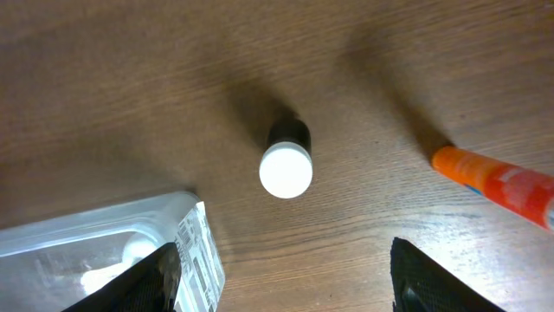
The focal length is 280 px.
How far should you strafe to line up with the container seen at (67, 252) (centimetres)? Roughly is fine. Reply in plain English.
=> The side-to-side move that centers the gripper on the container seen at (67, 252) is 23 cm left.
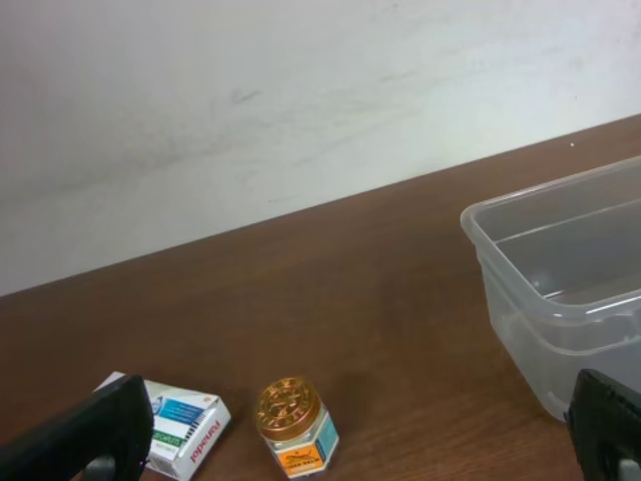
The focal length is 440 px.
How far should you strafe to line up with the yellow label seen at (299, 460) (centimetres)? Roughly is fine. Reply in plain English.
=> The side-to-side move that centers the gripper on the yellow label seen at (299, 460) is 4 cm left.
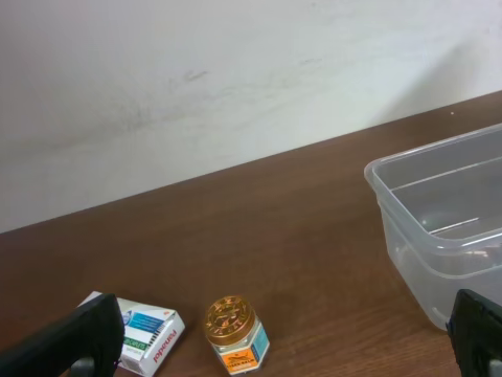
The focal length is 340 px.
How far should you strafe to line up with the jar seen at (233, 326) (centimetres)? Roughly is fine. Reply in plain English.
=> The side-to-side move that centers the gripper on the jar seen at (233, 326) is 4 cm left.
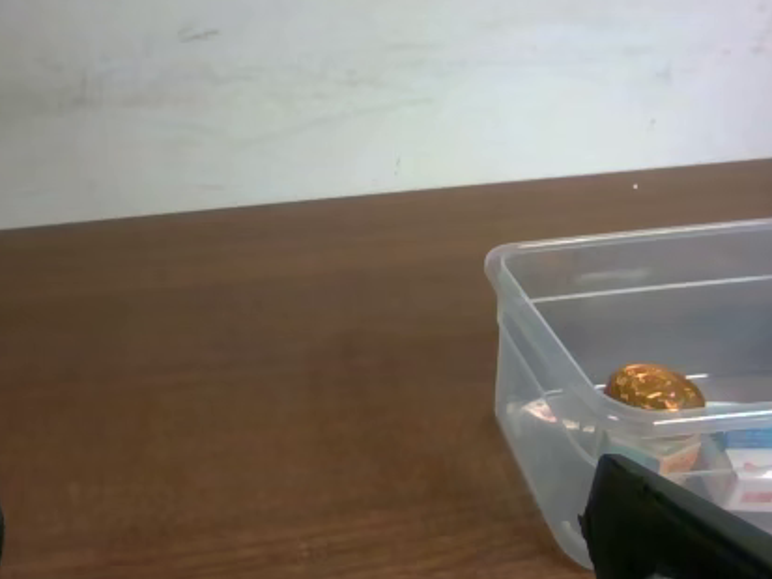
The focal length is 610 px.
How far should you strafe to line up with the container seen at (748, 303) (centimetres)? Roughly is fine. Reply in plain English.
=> The side-to-side move that centers the gripper on the container seen at (748, 303) is 25 cm right.
